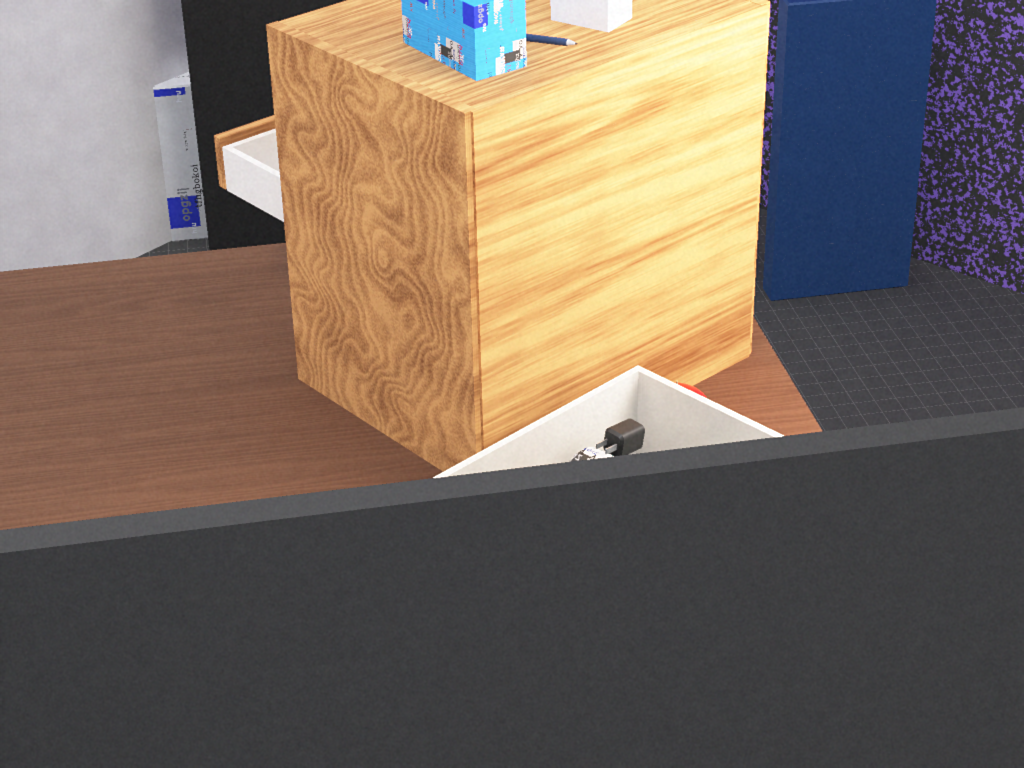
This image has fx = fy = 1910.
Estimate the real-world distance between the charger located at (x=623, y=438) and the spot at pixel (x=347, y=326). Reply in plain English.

From the charger located at (x=623, y=438) to the spot at pixel (x=347, y=326) it is 36 centimeters.

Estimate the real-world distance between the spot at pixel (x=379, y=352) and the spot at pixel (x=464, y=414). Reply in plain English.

From the spot at pixel (x=379, y=352) to the spot at pixel (x=464, y=414) it is 14 centimeters.

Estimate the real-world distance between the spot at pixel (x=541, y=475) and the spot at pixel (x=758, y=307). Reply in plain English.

From the spot at pixel (x=541, y=475) to the spot at pixel (x=758, y=307) it is 330 centimeters.

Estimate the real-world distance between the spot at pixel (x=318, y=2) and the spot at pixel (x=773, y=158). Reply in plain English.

From the spot at pixel (x=318, y=2) to the spot at pixel (x=773, y=158) it is 104 centimeters.

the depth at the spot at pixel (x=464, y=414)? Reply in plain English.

The estimated depth of the spot at pixel (x=464, y=414) from the camera is 196 centimeters.

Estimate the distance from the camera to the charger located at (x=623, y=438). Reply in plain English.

In camera coordinates, the charger located at (x=623, y=438) has a depth of 188 centimeters.

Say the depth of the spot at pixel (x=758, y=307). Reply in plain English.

The distance between the lens and the spot at pixel (x=758, y=307) is 424 centimeters.

